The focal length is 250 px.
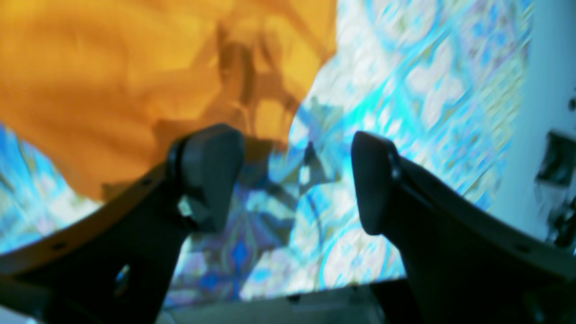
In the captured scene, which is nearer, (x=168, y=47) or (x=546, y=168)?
(x=168, y=47)

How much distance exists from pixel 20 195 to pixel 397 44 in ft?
0.966

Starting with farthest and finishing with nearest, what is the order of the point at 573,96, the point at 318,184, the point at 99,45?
the point at 573,96, the point at 318,184, the point at 99,45

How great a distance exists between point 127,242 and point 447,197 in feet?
0.287

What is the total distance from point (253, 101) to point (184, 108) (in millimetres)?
48

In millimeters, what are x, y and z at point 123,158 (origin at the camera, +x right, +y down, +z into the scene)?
(-104, -3, 157)

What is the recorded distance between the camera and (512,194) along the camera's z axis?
345mm

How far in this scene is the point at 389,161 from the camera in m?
0.083

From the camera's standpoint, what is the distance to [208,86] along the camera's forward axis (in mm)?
169

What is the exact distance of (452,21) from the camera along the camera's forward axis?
24.0 centimetres

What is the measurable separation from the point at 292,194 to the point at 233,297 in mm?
100

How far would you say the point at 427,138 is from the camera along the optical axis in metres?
0.257

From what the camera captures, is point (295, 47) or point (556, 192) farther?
point (556, 192)

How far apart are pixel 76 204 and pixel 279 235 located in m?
0.143

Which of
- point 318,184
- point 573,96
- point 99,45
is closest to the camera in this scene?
point 99,45

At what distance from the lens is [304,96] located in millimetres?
196

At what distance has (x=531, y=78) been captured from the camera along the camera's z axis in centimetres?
31.0

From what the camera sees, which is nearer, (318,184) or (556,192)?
(318,184)

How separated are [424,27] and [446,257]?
240 mm

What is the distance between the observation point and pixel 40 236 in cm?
14.7

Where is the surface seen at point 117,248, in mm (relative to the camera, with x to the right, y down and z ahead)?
(-43, 22, 62)

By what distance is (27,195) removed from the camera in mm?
142

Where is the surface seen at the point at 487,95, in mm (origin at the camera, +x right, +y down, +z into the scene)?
(231, -78, 281)
